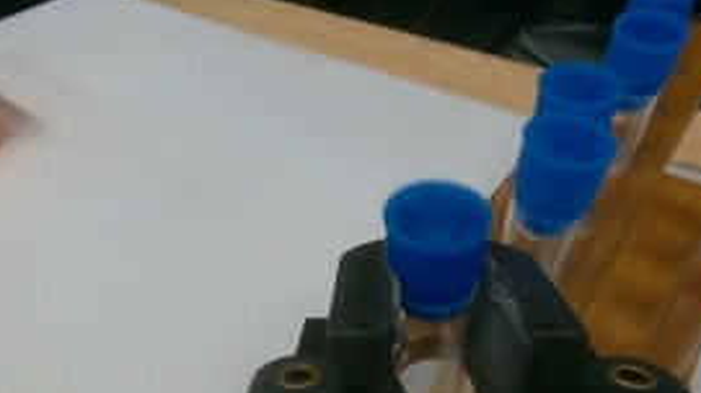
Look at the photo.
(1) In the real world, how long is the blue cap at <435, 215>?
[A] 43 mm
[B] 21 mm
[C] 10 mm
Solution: B
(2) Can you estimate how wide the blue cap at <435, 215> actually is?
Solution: 14 mm
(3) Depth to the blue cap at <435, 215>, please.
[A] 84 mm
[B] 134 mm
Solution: A
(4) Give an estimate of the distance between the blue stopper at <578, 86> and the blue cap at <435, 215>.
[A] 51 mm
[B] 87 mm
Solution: A
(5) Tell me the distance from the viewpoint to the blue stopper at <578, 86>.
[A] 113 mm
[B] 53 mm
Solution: A
